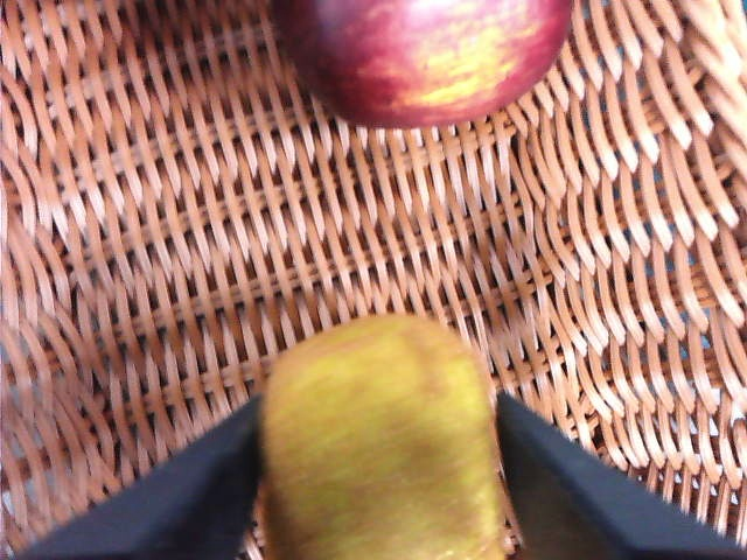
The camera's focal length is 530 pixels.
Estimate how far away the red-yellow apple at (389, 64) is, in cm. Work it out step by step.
True span: about 5.6 cm
Edge pixels: (294, 64), (551, 64)
Apparent span = 551 - 294 = 257 px
Distance = focal length * true span / apparent span = 530 * 5.6 / 257 = 11.5 cm
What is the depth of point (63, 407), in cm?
13.3
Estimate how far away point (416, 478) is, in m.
0.100
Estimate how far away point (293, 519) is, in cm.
10.0
